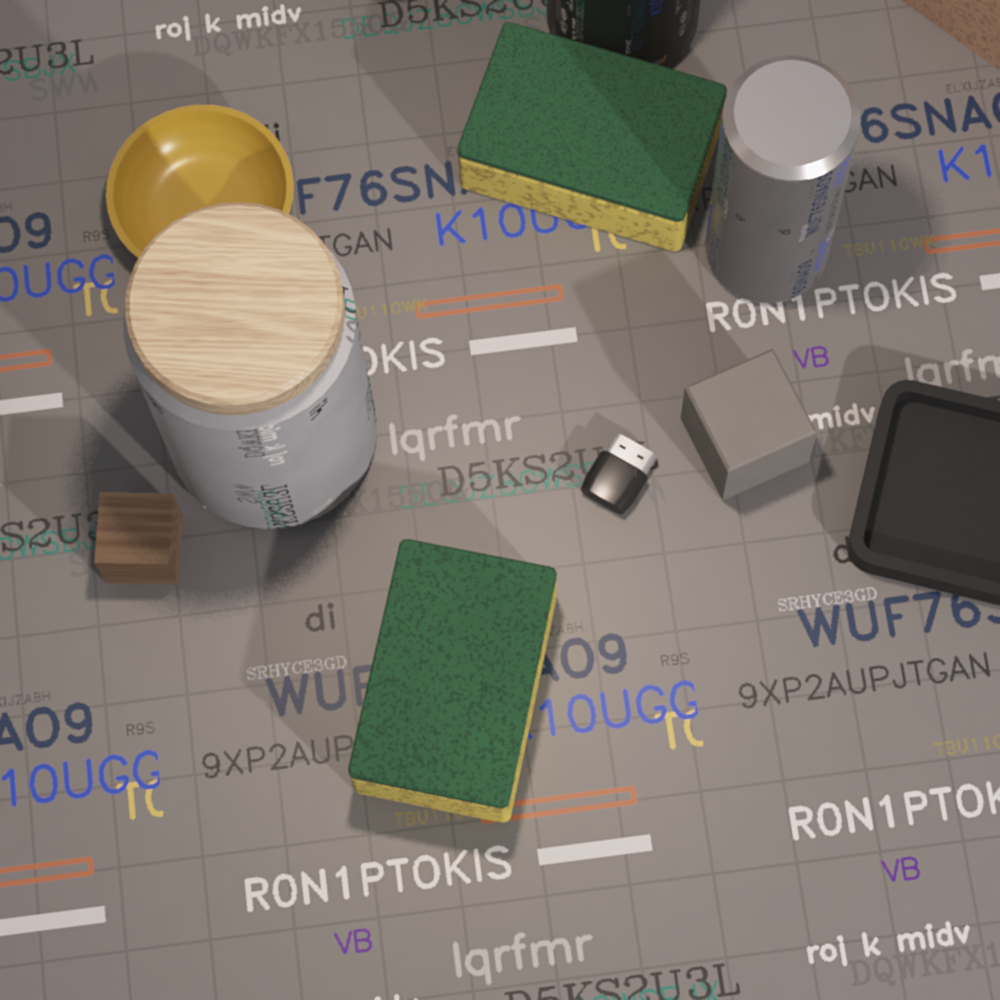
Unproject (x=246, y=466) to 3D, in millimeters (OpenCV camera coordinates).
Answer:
(-98, -13, 1031)

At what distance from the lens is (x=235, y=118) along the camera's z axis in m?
1.150

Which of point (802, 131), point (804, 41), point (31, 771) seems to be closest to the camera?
point (802, 131)

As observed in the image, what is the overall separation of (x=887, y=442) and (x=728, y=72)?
18.5cm

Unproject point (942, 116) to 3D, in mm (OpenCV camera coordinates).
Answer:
(194, -168, 1167)

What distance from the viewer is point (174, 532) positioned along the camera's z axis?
1.095 m

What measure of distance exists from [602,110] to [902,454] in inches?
7.61

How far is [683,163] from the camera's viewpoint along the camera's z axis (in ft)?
3.677

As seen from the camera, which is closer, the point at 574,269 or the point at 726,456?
the point at 726,456

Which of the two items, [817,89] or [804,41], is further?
[804,41]

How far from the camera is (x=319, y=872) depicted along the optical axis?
1.071m

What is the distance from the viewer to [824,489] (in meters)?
1.116

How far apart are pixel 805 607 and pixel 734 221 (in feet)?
0.533

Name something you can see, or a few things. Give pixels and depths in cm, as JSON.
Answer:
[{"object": "sponge", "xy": [453, 680], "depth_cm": 105.7}, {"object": "block", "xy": [747, 424], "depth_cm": 108.2}]

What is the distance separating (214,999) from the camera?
1056 mm

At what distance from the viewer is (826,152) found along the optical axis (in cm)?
101.6

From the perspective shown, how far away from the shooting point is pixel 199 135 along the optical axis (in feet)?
3.804

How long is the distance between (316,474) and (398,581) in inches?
2.14
